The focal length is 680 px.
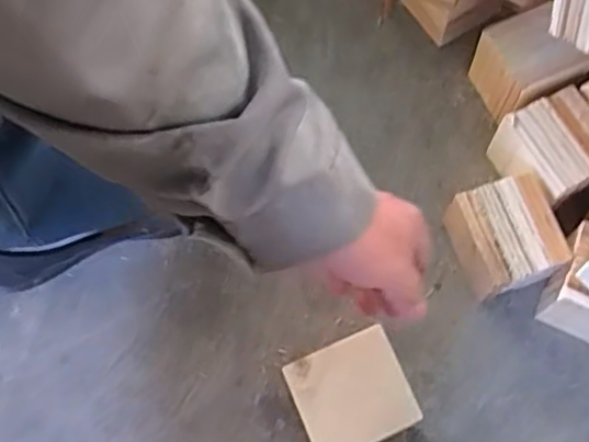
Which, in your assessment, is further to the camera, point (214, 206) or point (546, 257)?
point (546, 257)

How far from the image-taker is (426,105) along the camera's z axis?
737 mm

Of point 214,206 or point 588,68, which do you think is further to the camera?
point 588,68

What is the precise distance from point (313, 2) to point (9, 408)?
1.732ft

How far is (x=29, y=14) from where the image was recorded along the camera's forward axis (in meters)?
0.275

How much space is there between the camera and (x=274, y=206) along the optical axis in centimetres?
40.5

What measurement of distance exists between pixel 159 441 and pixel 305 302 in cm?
18.0

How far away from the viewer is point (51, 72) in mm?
306

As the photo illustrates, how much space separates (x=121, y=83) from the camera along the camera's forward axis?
1.034ft

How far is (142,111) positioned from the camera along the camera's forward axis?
1.090 feet

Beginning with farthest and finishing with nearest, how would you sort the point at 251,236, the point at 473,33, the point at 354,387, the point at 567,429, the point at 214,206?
the point at 473,33, the point at 567,429, the point at 354,387, the point at 251,236, the point at 214,206

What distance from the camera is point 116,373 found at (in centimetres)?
66.9

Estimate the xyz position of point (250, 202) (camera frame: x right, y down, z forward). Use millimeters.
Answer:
(-25, -11, 400)

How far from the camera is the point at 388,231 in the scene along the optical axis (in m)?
0.439

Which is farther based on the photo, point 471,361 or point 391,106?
point 391,106

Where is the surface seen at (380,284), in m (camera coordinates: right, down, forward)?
(0.058, 0.042, 0.455)

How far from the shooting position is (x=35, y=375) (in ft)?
2.204

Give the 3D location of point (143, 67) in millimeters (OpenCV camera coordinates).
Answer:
(-68, -70, 317)

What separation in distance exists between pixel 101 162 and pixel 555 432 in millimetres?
485

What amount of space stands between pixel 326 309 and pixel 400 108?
0.779ft

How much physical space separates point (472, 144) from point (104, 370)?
17.13 inches

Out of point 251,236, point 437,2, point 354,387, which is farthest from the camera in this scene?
point 437,2

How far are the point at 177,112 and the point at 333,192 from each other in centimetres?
11.4
